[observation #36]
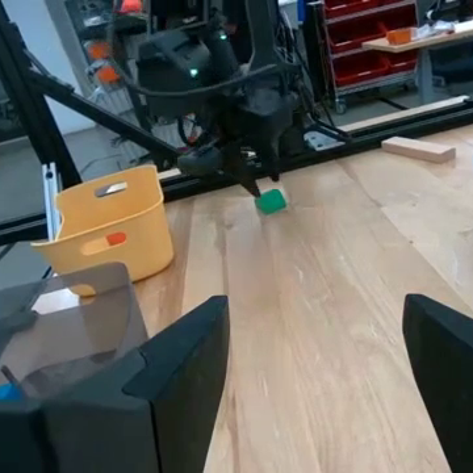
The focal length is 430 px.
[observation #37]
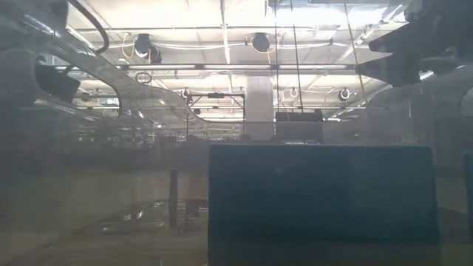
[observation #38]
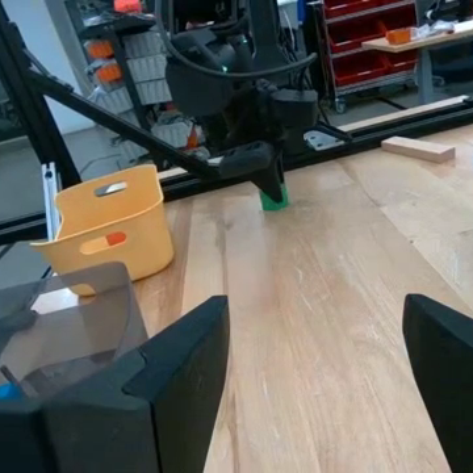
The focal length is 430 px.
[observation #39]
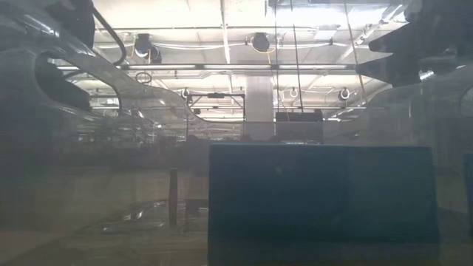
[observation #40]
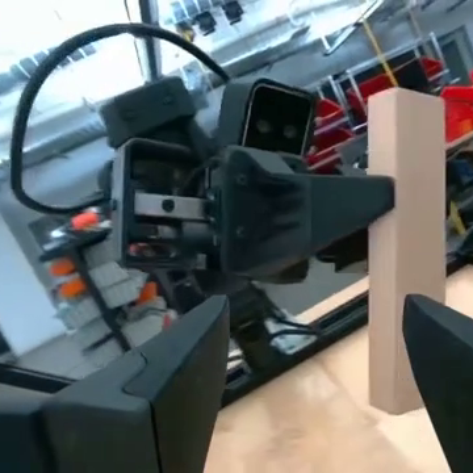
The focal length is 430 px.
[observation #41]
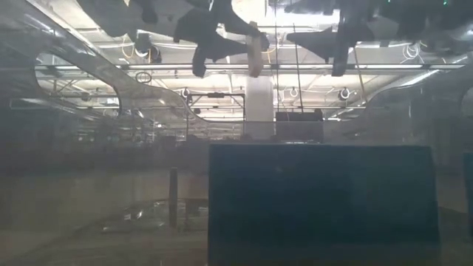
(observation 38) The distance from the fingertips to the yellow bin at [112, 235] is 37.7 cm.
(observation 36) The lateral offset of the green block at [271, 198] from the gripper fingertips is 1.4 cm left.
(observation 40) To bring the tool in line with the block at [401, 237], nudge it right.
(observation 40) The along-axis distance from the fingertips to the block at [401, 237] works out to 5.2 cm.
